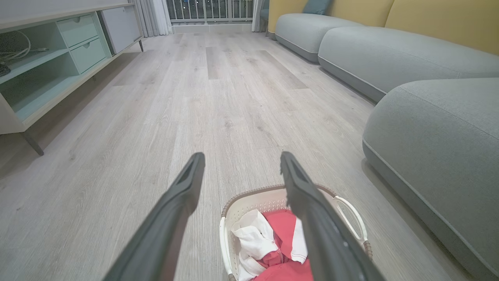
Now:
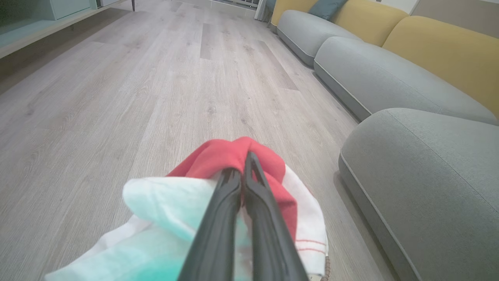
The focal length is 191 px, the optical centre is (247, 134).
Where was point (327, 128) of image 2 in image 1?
[345, 118]
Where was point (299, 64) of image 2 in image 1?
[304, 63]
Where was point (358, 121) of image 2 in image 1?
[375, 104]
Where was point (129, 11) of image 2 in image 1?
[139, 52]
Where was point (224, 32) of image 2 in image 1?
[226, 51]
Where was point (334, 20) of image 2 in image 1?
[330, 13]
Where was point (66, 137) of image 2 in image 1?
[106, 173]
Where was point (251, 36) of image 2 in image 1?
[252, 48]
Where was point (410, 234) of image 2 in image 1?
[451, 205]
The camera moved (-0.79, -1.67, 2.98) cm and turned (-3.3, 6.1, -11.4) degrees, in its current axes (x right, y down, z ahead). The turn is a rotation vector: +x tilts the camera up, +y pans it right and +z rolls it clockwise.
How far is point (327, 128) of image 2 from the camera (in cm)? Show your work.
In image 1: (345, 118)
Lens distortion: small
Corrected for the turn = (345, 118) rotated by (3.3, -6.1, 11.4) degrees = (323, 125)
Shift in x = 323 - 327 = -4 px, too small to triangulate
Depth by eye ≈ 110.2 cm
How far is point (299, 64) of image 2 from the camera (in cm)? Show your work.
In image 1: (304, 63)
Lens distortion: small
Corrected for the turn = (304, 63) rotated by (3.3, -6.1, 11.4) degrees = (297, 63)
Shift in x = 297 - 299 = -2 px, too small to triangulate
Depth by eye ≈ 195.0 cm
